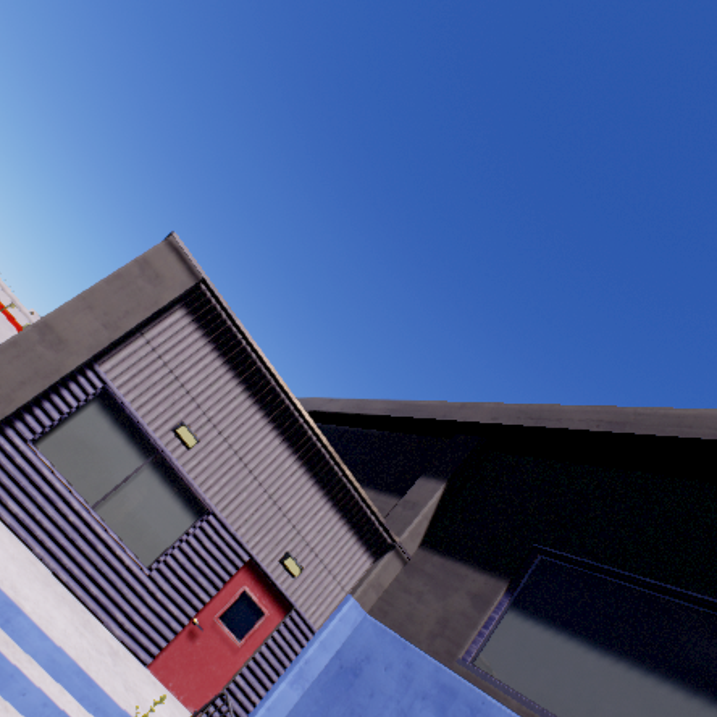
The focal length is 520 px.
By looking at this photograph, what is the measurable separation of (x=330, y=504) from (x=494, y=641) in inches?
152

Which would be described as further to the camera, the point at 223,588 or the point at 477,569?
the point at 477,569

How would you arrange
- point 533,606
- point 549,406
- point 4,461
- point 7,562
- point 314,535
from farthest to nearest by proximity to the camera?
1. point 549,406
2. point 314,535
3. point 533,606
4. point 4,461
5. point 7,562

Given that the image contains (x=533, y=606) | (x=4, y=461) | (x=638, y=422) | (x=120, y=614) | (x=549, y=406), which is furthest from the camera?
(x=549, y=406)

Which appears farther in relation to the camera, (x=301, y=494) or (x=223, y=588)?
(x=301, y=494)

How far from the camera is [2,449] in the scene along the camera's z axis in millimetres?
7712

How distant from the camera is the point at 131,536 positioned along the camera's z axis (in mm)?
8828

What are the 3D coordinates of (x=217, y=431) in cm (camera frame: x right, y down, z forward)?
(-273, 140, 965)

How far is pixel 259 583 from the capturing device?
33.1 ft

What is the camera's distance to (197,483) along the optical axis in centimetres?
940

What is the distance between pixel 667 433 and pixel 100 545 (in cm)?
988

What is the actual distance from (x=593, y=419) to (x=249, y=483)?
6.95 metres

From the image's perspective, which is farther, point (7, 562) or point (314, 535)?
point (314, 535)

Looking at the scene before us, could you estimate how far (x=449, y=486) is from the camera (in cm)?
1252

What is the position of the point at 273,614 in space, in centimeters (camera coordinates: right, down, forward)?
(-174, 507, 1021)

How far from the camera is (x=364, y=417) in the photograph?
56.6 feet

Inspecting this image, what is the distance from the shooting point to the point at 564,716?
7620 mm

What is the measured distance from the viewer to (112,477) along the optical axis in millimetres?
8699

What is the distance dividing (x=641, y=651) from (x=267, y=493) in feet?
21.2

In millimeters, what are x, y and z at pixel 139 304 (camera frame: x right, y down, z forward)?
(-3887, -950, 8776)

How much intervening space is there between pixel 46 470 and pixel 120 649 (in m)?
3.16

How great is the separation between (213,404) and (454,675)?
20.4 feet

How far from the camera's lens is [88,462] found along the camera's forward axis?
8493 millimetres
